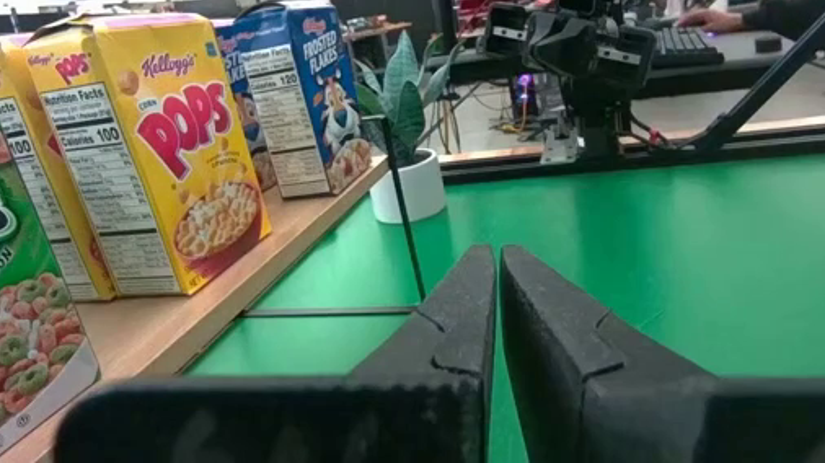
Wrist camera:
What's the physical length of the yellow cereal box at column 129, row 70? [metres] 0.123 meters.
What's the physical length of the blue cereal box at column 292, row 49? [metres] 0.122 meters.
From where the camera stands, is the blue cereal box at column 292, row 49 or the yellow cereal box at column 129, row 70 closer? The yellow cereal box.
